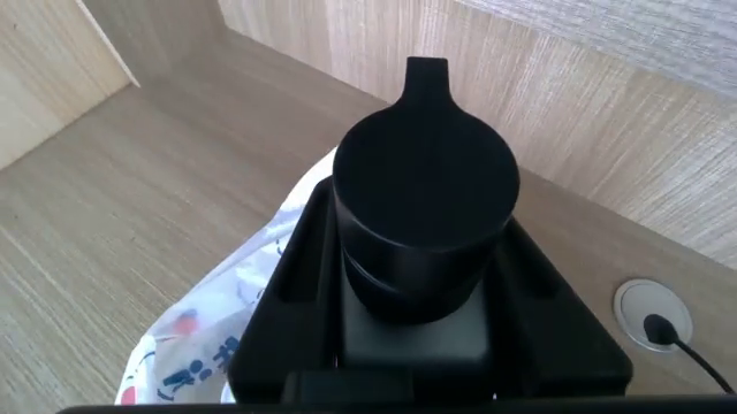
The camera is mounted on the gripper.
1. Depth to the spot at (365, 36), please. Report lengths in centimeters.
I'd estimate 38.3 centimeters.
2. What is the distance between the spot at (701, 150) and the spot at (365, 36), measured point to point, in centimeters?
About 30.1 centimeters.
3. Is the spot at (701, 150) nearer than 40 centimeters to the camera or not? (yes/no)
Yes
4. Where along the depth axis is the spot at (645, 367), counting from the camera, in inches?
The depth is 11.5 inches.
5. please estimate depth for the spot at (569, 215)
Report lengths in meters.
It's about 0.361 meters away.
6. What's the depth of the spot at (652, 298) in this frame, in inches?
Approximately 12.5 inches.
